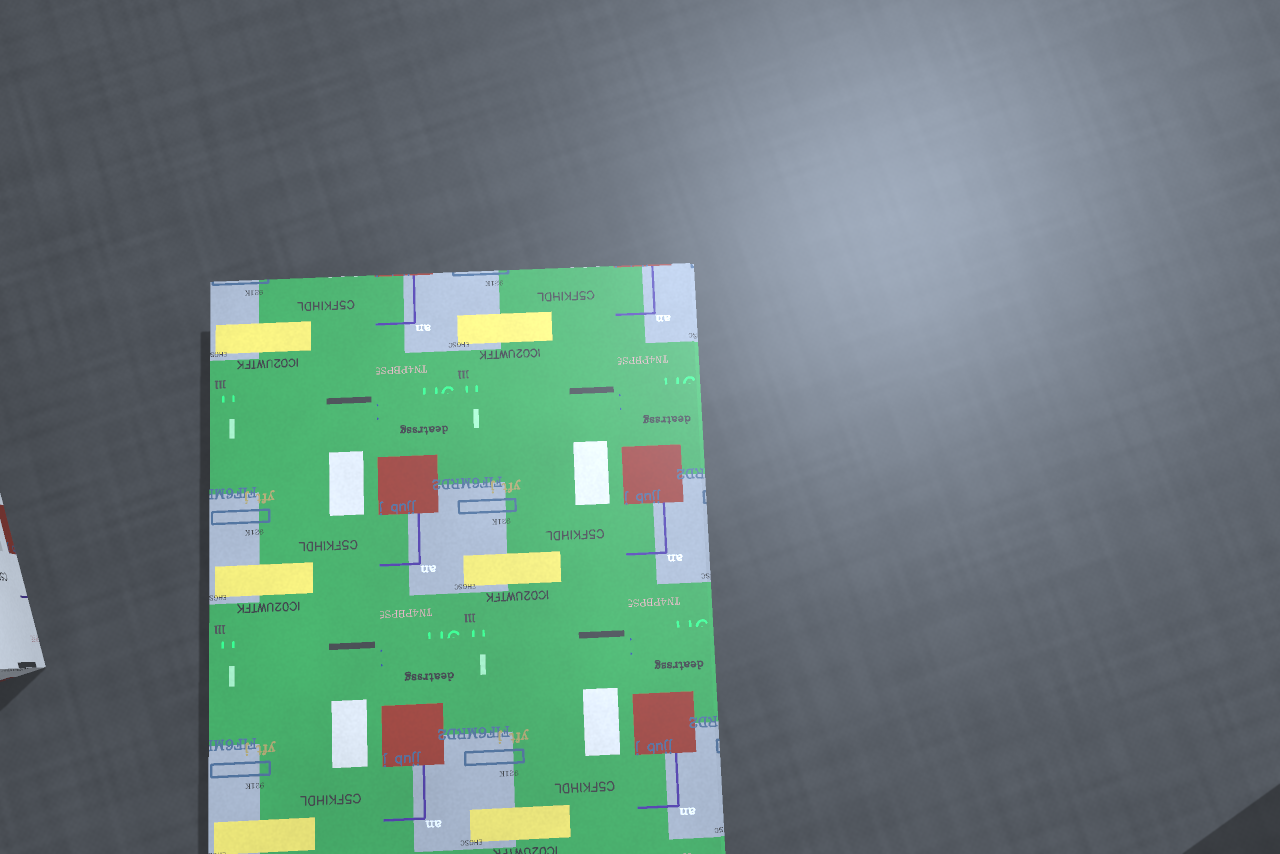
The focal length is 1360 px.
Tell me the distance between the camera and the spot at column 877, row 670.
a) 131.0 centimetres
b) 34.7 centimetres
c) 67.4 centimetres
b

Measure the straight-line distance from the spot at column 697, row 497 to the spot at column 973, row 69.
a) 7.2 centimetres
b) 14.5 centimetres
b

If I drew a straight line from the spot at column 877, row 670 to the spot at column 415, row 539, how long would it be?
a) 12.1 centimetres
b) 22.8 centimetres
a

I need to know: is the spot at column 973, row 69 over 20 centimetres from the camera?
a) Yes
b) No
a

